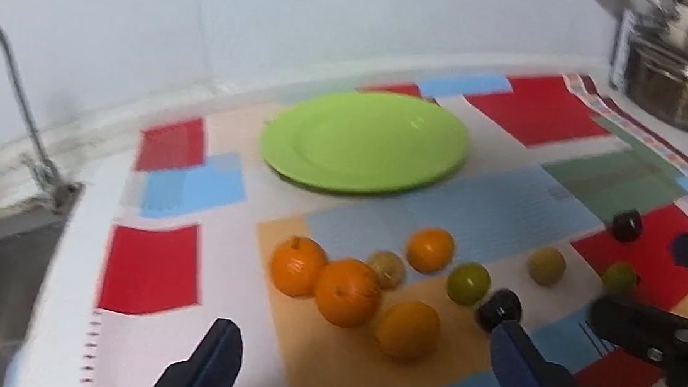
If the dark round fruit @ (501, 308)'s image x-coordinate (increasing rightward) were mistakenly reported using the orange @ (347, 291)'s, would the value be too small or too large? Answer: Too small.
If the orange @ (347, 291) stays put and the dark round fruit @ (501, 308) is nudged so they touch, which way is the dark round fruit @ (501, 308) nudged, right or left, as the camera sees it? Answer: Left.
